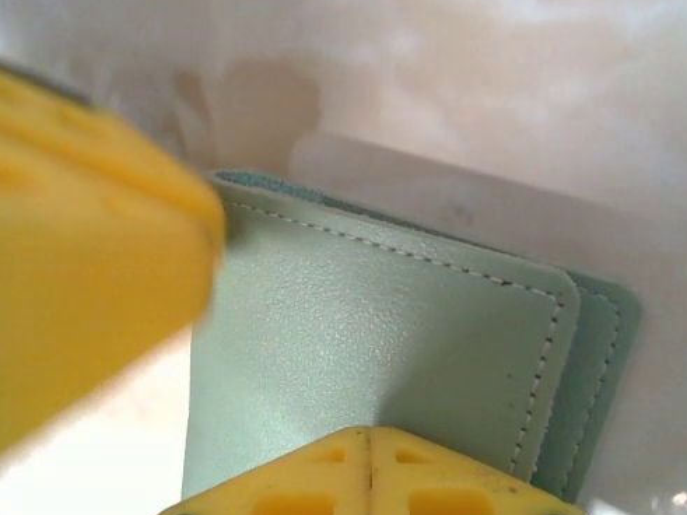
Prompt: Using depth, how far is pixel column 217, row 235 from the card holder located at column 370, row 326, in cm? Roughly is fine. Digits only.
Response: 3

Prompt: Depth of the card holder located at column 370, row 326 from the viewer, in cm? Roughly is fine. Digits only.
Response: 9

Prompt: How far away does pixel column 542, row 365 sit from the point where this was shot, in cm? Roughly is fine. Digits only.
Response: 8

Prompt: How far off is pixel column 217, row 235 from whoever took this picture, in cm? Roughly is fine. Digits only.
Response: 9

